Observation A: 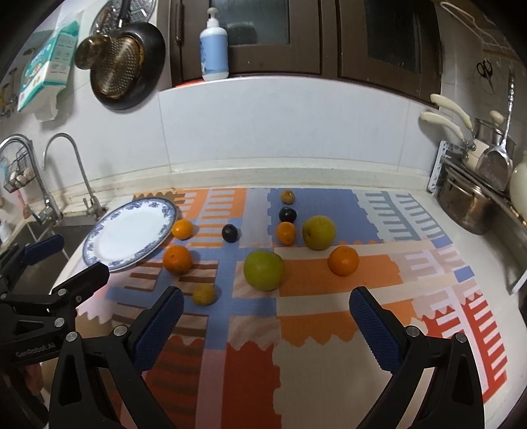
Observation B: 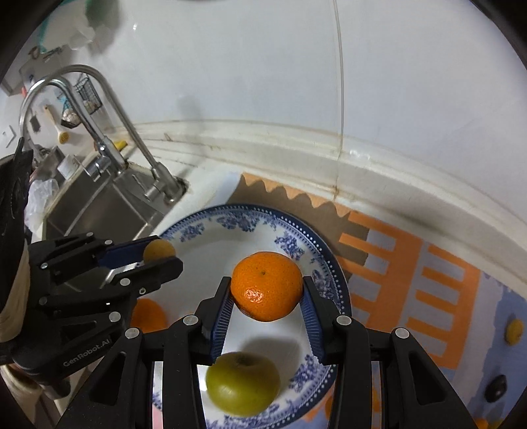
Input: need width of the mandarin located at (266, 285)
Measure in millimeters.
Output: 40
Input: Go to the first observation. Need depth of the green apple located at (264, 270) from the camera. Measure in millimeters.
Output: 218
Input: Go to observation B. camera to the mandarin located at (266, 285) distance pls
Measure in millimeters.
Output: 98
